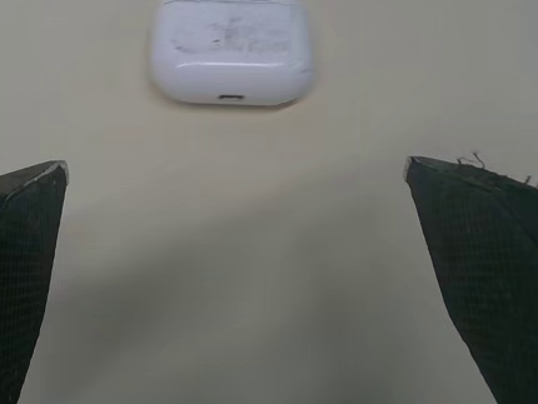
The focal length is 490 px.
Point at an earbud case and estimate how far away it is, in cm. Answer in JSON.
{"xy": [230, 60], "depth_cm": 14.1}
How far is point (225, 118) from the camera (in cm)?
15.1
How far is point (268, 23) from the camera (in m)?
0.148
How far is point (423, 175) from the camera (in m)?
0.095
